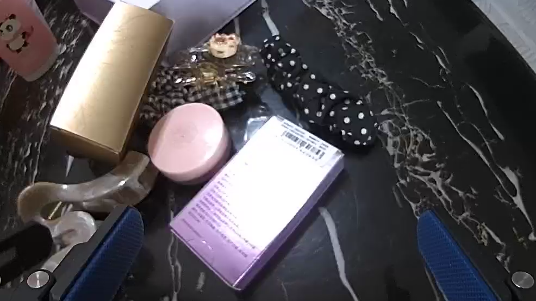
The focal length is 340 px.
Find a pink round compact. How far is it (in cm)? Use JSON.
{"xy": [188, 143], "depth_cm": 18.9}
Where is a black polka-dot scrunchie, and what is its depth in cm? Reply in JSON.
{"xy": [321, 104], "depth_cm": 19.5}
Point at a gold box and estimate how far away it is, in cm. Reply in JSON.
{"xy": [95, 116], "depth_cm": 16.6}
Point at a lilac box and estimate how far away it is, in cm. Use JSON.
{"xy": [255, 202], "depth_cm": 16.7}
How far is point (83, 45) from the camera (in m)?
0.32
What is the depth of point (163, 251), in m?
0.17
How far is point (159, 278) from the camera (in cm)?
16.3
